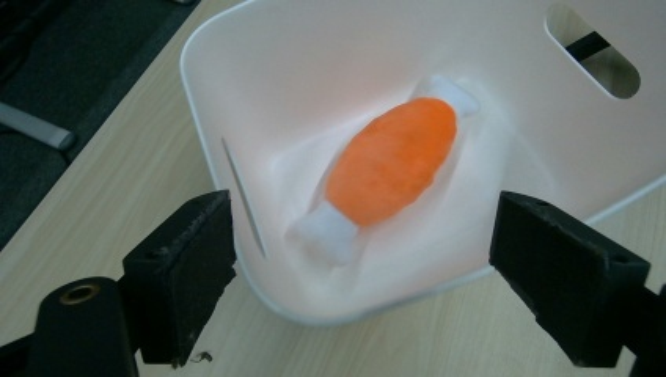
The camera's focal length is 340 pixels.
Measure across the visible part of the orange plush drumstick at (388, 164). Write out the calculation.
Real span ≈ 19.2 cm
Edges: (310, 243), (462, 91)
Span in the image = √((462 - 310)² + (243 - 91)²) = 215 px
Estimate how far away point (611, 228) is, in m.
0.28
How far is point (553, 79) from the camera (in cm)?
26.4
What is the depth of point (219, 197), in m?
0.09
